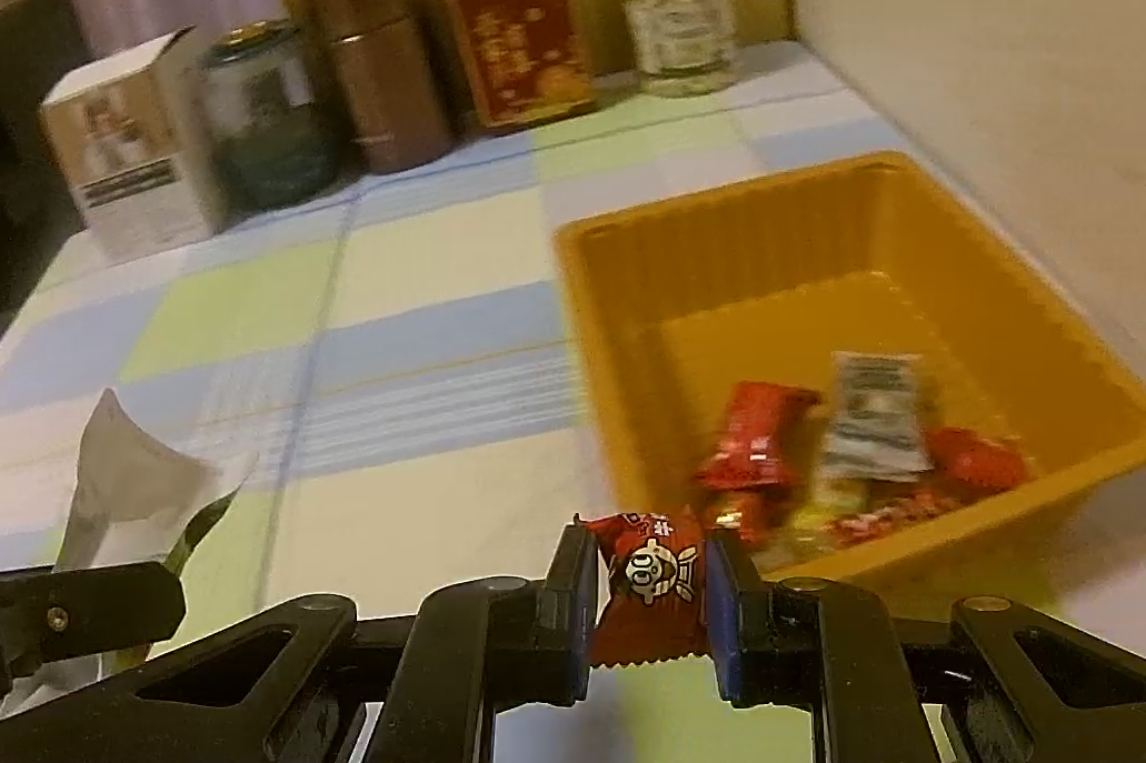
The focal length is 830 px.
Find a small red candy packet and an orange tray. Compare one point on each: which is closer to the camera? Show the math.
Small red candy packet: at (654, 615), depth ≈ 12.9 cm
Orange tray: at (697, 294), depth ≈ 47.8 cm
Compare the depths: 12.9 < 47.8
Closer: small red candy packet
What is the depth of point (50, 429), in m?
0.51
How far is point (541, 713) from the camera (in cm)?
30.0
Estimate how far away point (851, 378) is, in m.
0.38
